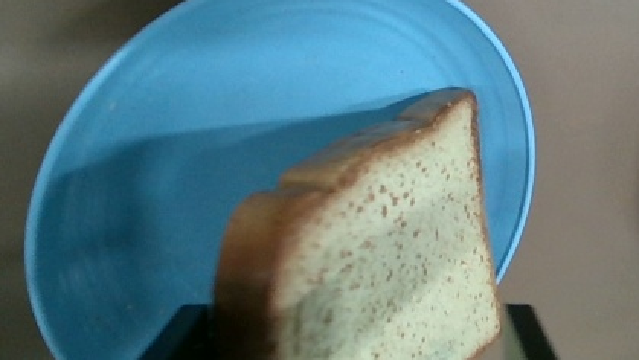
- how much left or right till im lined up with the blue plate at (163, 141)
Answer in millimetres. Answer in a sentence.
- To line the gripper up with the blue plate at (163, 141), it needs to move 71 mm left.
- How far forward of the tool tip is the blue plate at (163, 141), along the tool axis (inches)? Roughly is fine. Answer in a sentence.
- The fingertips would draw even with the blue plate at (163, 141) after a forward move of 2 in.
